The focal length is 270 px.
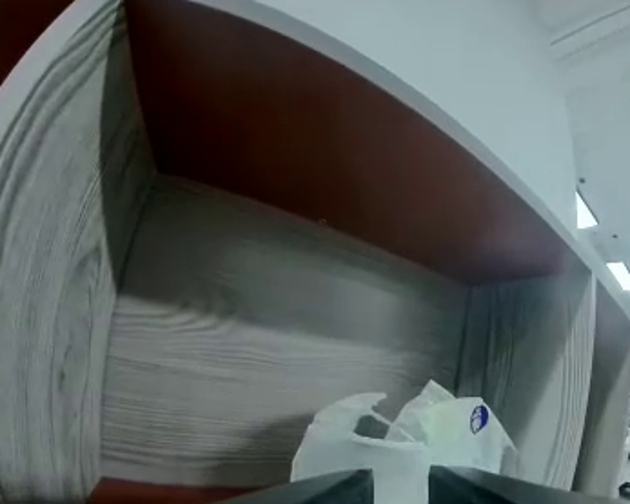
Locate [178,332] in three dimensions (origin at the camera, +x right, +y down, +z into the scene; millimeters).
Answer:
(-91, 48, 176)

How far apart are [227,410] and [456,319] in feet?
0.739

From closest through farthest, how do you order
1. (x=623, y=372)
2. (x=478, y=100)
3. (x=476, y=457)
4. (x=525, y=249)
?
(x=476, y=457), (x=525, y=249), (x=623, y=372), (x=478, y=100)

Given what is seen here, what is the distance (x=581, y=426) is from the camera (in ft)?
0.353

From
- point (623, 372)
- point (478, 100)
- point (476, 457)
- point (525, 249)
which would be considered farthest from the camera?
point (478, 100)

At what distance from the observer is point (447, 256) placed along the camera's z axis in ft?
0.702

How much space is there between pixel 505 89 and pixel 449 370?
52.3cm

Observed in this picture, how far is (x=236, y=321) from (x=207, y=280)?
0.034 m

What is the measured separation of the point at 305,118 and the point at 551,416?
256 millimetres

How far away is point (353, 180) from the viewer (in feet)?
0.518

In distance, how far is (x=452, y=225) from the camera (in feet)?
0.550

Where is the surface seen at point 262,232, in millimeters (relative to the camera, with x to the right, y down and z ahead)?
(-38, -14, 209)

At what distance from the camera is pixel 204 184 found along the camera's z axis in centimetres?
20.2

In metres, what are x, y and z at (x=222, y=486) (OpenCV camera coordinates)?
(-0.078, 0.156, 0.153)

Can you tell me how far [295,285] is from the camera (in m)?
0.207

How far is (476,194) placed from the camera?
13.2cm

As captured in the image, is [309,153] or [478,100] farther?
[478,100]

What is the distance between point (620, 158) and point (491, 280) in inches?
97.27

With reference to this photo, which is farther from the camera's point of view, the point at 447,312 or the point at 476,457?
the point at 447,312

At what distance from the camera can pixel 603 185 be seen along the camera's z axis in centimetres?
158.5

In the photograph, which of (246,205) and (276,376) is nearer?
(276,376)

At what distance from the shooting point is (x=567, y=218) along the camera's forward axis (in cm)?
41.7
